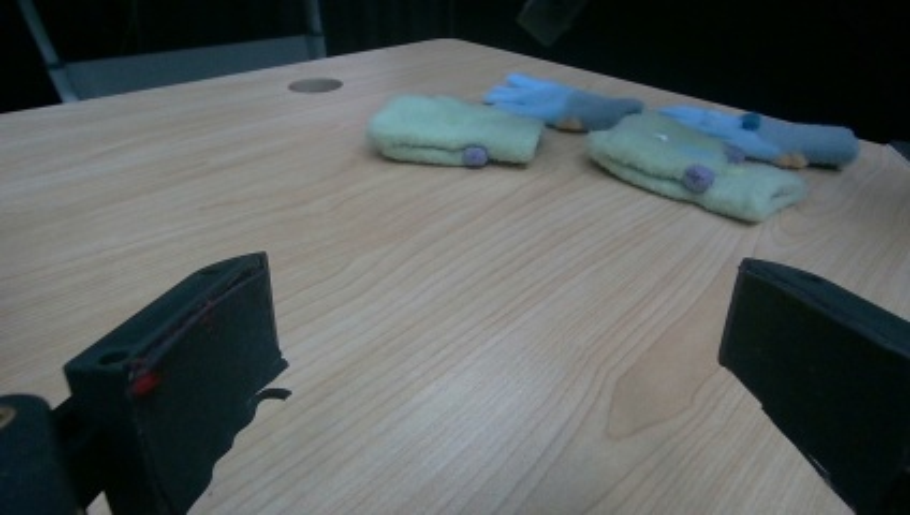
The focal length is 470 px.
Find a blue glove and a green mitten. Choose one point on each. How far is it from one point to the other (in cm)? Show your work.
Blue glove: at (775, 140), depth ≈ 32.1 cm
Green mitten: at (458, 129), depth ≈ 29.7 cm
Difference across the image ≈ 22.0 cm
Depth difference = 32.1 − 29.7 = 2.4 cm
Total distance = √(difference across the image² + depth difference²) = √(22.0² + 2.4²) = 22.1 cm
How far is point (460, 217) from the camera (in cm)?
24.9
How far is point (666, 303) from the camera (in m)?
0.198
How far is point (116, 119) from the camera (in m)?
0.356
